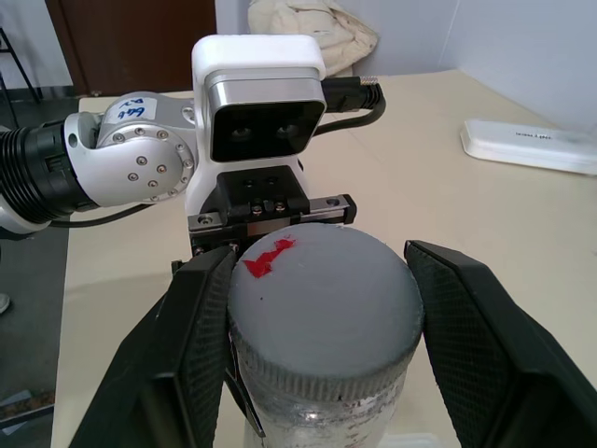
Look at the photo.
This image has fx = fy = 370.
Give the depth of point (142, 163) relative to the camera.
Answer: It's about 21.7 cm away.
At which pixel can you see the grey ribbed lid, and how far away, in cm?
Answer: (321, 299), 8.8 cm
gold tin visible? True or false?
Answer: false
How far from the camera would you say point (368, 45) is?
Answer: Depth: 104.4 cm.
